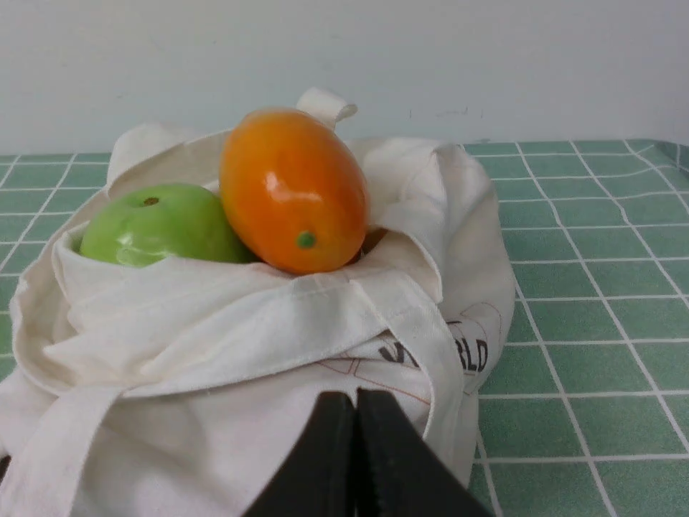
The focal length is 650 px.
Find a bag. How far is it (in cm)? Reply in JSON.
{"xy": [184, 338], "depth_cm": 24.3}
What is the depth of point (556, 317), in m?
0.387
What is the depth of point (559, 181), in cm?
51.3
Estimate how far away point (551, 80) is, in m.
0.524
